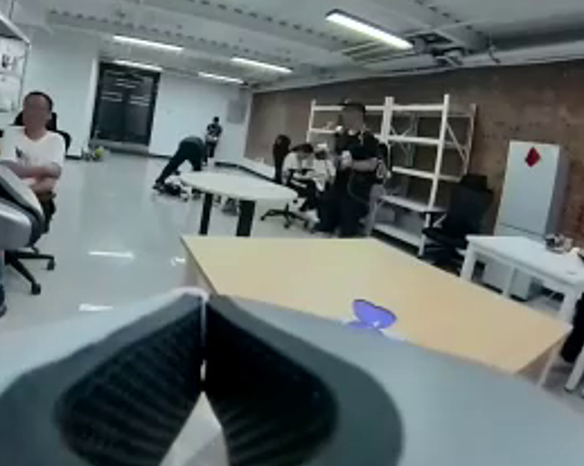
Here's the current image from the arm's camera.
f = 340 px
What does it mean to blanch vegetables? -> Boil them briefly, then cool them in ice water.
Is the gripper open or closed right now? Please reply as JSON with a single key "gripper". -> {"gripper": "closed"}
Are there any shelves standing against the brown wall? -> Yes, white metal ones.
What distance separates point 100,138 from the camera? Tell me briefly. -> Roughly 4.99 meters.
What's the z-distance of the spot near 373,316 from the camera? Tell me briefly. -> About 0.89 meters.
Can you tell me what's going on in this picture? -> A gripper points towards a light wooden table with a purple object on it, in a bright workshop-like room where several people are sitting, standing or bending over.
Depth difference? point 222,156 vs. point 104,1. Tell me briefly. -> By about 2.38 meters.
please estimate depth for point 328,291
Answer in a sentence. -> The depth is 1.14 meters.
